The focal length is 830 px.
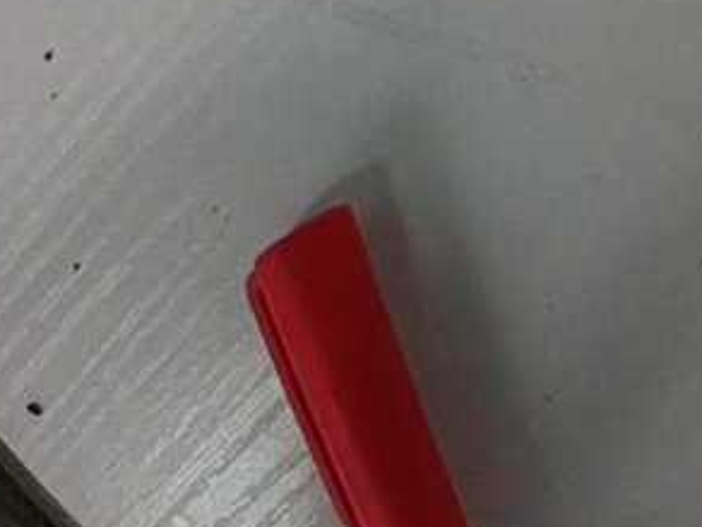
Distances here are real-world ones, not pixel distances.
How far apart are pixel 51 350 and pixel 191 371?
0.019 m

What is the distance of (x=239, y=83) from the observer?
3.65 inches

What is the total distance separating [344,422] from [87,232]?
0.040 metres

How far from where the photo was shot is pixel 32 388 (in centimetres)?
10.2

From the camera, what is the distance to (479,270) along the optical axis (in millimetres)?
91

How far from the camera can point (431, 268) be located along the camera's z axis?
9.1cm

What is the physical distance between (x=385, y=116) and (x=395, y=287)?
19mm

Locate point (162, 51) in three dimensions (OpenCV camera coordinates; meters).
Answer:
(-0.023, -0.025, 0.094)

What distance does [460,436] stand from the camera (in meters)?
0.093

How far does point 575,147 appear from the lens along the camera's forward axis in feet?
0.285

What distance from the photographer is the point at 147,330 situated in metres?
0.098

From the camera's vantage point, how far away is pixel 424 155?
90mm

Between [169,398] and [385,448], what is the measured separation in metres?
0.030

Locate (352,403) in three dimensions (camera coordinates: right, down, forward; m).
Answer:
(0.000, 0.014, 0.084)
